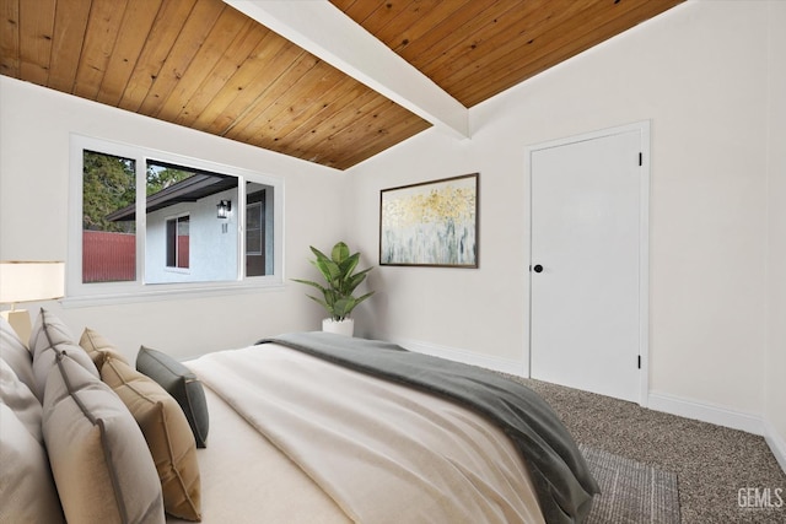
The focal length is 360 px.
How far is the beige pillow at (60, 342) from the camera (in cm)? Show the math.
Edges: (41, 308), (42, 400)
Real size ≈ 29.7 cm
Size in the image = √((42 - 41)² + (400 - 308)²) = 92 px
Distance = focal length × real size / size in the image = 360 × 29.7 / 92 = 116.2 cm
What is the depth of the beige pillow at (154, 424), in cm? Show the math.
Edges: (112, 355), (193, 522)
Real size ≈ 40.7 cm
Size in the image = √((193 - 112)² + (522 - 355)²) = 186 px
Distance = focal length × real size / size in the image = 360 × 40.7 / 186 = 78.8 cm
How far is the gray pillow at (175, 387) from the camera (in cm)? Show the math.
Edges: (141, 346), (208, 433)
Real size ≈ 32.4 cm
Size in the image = √((208 - 141)² + (433 - 346)²) = 110 px
Distance = focal length × real size / size in the image = 360 × 32.4 / 110 = 106.0 cm
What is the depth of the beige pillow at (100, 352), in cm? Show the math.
Edges: (88, 327), (123, 363)
Real size ≈ 17.9 cm
Size in the image = √((123 - 88)² + (363 - 327)²) = 50 px
Distance = focal length × real size / size in the image = 360 × 17.9 / 50 = 128.9 cm
